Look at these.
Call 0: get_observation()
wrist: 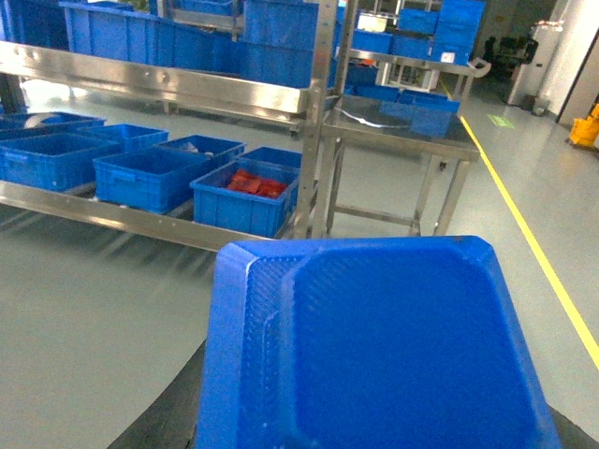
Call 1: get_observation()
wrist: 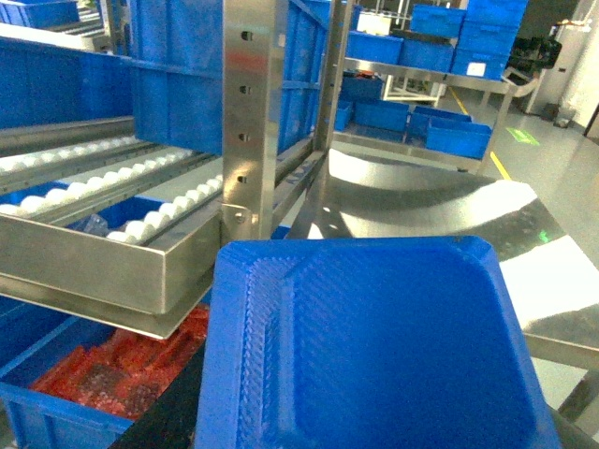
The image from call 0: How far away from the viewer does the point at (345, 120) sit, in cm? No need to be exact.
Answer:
141
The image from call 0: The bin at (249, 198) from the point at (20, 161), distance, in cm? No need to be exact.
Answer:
94
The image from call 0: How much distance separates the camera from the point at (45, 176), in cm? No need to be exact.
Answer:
150
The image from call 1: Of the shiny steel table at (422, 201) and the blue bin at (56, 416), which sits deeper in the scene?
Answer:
shiny steel table
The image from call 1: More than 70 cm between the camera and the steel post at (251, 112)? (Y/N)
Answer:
N
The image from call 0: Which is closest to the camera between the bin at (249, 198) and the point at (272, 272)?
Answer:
point at (272, 272)
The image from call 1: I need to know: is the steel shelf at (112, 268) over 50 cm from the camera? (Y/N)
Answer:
N
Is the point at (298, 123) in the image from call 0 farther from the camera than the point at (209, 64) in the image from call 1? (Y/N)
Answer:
Y
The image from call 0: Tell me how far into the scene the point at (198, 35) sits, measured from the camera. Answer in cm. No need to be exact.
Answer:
146
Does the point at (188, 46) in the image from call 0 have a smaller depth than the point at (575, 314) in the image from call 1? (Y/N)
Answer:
N
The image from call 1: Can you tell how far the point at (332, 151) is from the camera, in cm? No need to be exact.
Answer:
105
